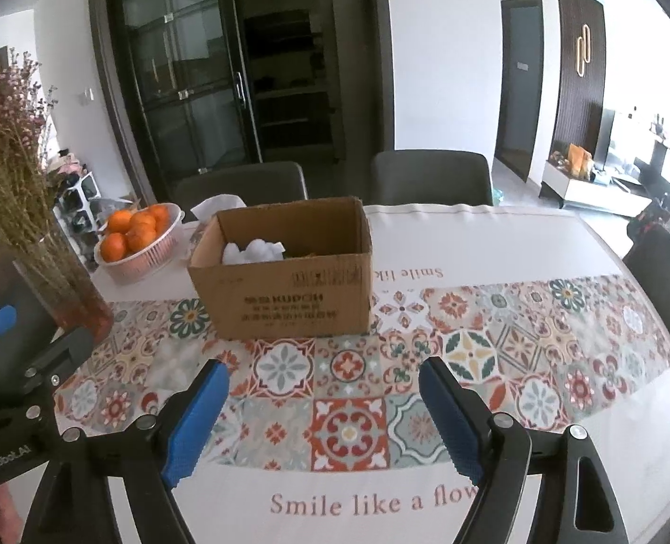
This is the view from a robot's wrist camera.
distance the surface at column 123, row 390 and the surface at column 553, row 220
The real-world distance between the surface at column 123, row 390 and the surface at column 553, row 220 is approximately 1.080m.
Which one is closer up, the surface at column 418, row 407 or the surface at column 210, row 102?
When the surface at column 418, row 407 and the surface at column 210, row 102 are compared by distance to the camera, the closer is the surface at column 418, row 407.
Range to the surface at column 469, row 81?
The depth of the surface at column 469, row 81 is 1.131m.
